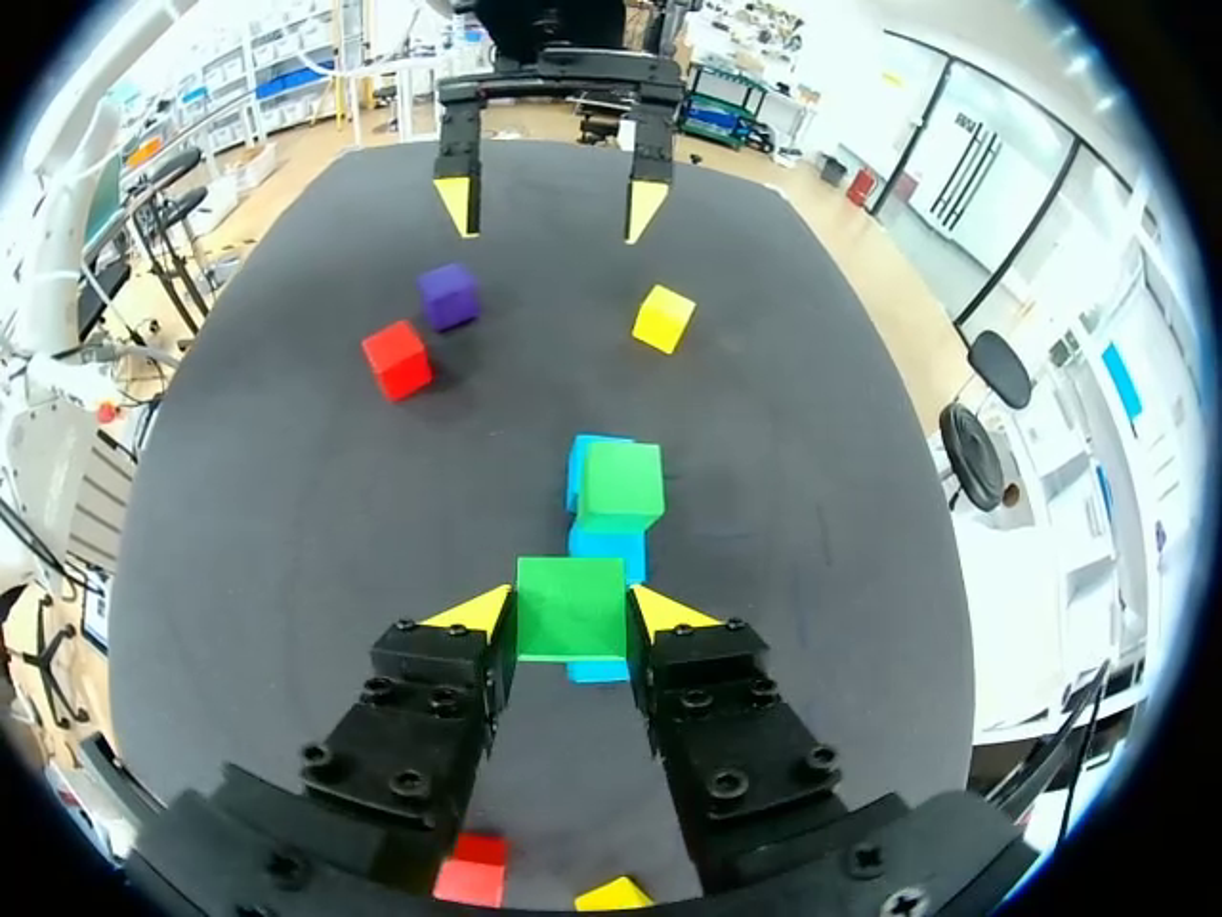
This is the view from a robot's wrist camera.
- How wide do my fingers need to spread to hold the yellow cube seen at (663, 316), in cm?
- 3.3 cm
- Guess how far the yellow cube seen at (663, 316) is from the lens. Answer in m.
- 0.251 m
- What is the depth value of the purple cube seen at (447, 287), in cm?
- 23.1 cm
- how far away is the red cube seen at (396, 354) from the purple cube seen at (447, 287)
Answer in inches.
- 2.4 in
